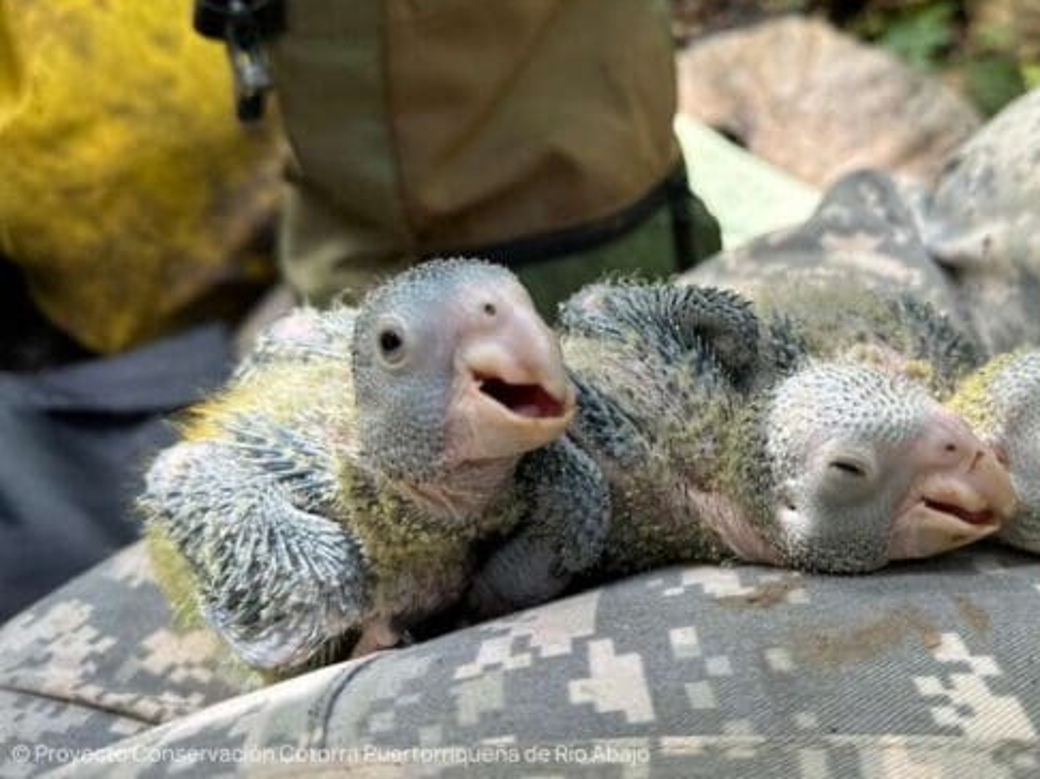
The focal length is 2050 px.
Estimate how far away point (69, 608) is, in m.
0.593
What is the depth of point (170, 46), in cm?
71.8
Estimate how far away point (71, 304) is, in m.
0.733
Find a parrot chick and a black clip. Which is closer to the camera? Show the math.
Parrot chick: at (743, 452), depth: about 53.1 cm
Black clip: at (242, 35), depth: about 66.1 cm
Compare the depths: 53.1 < 66.1
Closer: parrot chick
